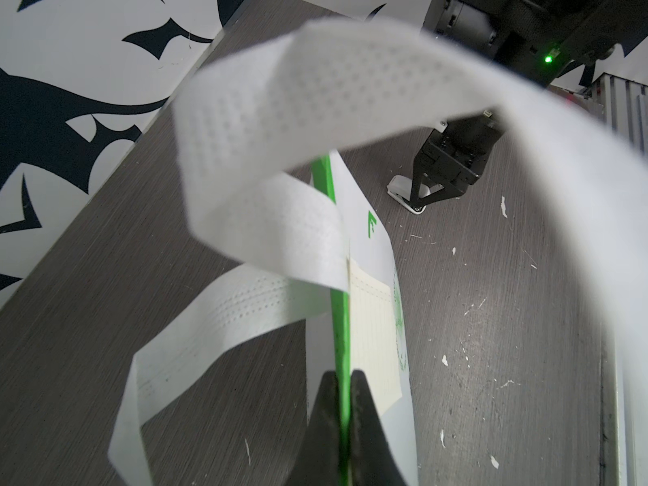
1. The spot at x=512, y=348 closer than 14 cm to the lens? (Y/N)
N
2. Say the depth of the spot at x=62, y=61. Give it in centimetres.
around 32.9 cm
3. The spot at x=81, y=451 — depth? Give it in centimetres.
around 29.8 cm
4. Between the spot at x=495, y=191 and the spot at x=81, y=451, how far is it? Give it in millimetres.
around 589 mm
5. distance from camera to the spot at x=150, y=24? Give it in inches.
around 16.0 in
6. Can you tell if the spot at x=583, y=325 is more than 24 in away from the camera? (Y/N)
N
